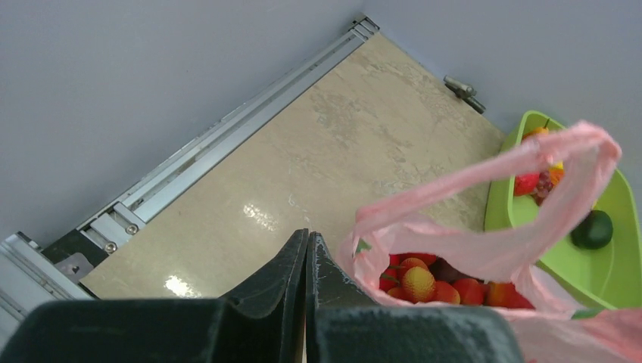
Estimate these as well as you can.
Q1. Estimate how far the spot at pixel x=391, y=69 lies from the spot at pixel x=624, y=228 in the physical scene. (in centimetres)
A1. 54.1

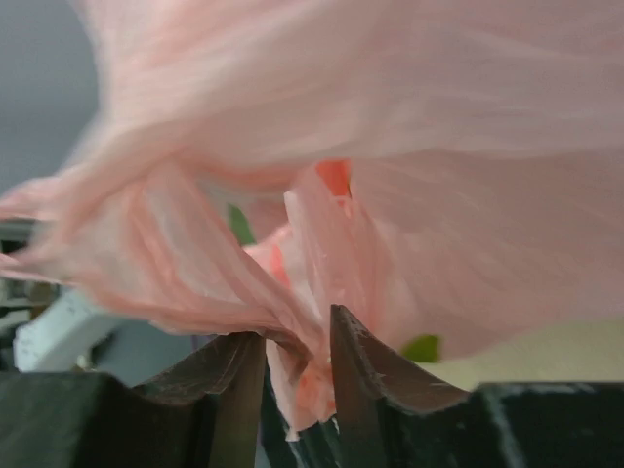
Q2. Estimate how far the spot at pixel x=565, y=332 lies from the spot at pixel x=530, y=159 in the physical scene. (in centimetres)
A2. 10.9

